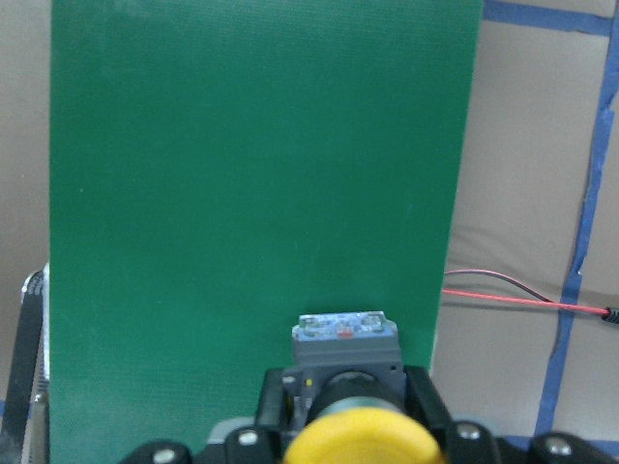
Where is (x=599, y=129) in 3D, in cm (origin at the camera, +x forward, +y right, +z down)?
(24.0, 15.4, -5.5)

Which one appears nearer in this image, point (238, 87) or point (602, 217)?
point (238, 87)

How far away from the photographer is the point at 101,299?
0.172m

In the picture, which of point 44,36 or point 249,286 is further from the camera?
point 44,36

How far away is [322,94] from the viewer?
163mm

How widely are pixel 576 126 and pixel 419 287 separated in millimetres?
142

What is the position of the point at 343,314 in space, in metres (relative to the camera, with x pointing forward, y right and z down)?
(0.171, 0.012, 0.031)

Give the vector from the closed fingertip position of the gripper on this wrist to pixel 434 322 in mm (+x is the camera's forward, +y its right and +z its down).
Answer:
(16, 36, -22)

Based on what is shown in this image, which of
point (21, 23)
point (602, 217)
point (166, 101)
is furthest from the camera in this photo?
point (602, 217)

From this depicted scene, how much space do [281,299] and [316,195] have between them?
0.139 ft

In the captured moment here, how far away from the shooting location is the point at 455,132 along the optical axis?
165mm

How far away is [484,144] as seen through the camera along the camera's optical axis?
0.239 metres

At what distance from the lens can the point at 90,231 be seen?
16.7cm

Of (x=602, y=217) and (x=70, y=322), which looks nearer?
(x=70, y=322)

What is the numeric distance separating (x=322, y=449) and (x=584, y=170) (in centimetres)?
21.3

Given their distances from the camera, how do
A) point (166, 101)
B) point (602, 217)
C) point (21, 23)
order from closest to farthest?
point (166, 101) < point (21, 23) < point (602, 217)

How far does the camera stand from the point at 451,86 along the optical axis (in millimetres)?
163

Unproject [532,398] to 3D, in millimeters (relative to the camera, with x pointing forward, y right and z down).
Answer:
(263, 129, 98)

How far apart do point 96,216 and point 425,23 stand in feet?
0.454

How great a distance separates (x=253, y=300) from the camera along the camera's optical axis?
17.5cm

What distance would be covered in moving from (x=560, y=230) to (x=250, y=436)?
211 mm

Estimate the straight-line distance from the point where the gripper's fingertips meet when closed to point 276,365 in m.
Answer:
0.032

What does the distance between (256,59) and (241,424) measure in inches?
5.55

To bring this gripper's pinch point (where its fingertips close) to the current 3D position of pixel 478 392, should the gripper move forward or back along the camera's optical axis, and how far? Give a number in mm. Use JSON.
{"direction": "forward", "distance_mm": 101}

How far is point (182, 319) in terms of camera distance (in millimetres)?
175

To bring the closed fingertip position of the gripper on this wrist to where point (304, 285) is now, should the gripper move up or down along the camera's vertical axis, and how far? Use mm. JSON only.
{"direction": "up", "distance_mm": 37}

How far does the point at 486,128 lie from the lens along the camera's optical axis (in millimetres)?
238
